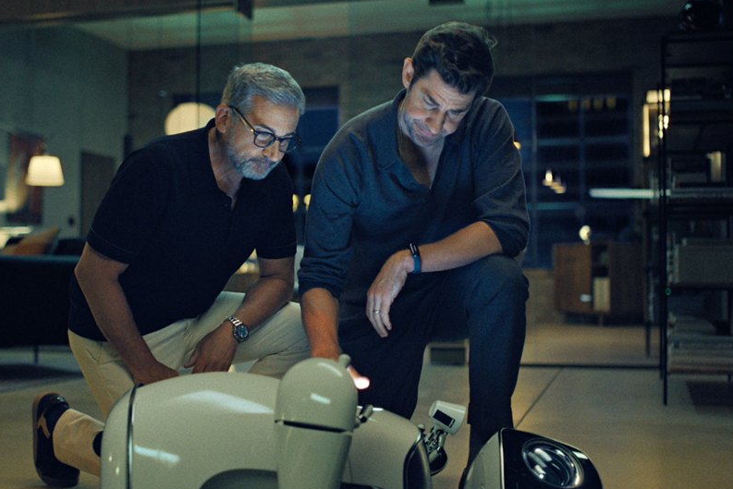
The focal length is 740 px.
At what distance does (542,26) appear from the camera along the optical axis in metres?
8.42

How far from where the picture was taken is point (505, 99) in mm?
6658

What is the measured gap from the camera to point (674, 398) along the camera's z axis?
9.77ft

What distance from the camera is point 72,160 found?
8.38 metres

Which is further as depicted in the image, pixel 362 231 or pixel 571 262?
pixel 571 262

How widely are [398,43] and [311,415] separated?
4510mm

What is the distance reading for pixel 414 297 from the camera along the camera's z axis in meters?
1.51

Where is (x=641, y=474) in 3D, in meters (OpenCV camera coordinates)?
(0.64, 0.54, 1.76)

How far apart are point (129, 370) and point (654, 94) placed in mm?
5500

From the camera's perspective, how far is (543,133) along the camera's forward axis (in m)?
8.69

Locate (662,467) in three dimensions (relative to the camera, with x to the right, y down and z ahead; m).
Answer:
(0.72, 0.54, 1.84)

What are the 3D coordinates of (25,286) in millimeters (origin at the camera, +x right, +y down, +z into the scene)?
(-1640, 200, 3529)

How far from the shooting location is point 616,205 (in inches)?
331

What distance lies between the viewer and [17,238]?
505 cm

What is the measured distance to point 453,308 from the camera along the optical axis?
1.49 meters

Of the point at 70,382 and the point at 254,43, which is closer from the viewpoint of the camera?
the point at 70,382

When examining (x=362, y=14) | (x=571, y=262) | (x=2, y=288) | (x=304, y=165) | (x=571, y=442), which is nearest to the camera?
(x=571, y=442)

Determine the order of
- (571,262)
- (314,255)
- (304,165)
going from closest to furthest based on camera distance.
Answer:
(314,255), (571,262), (304,165)

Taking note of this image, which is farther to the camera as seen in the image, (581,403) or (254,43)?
(254,43)

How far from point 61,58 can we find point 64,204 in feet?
5.36

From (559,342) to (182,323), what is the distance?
4.56 meters

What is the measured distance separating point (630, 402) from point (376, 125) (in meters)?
1.89

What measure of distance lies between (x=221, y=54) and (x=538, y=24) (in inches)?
196
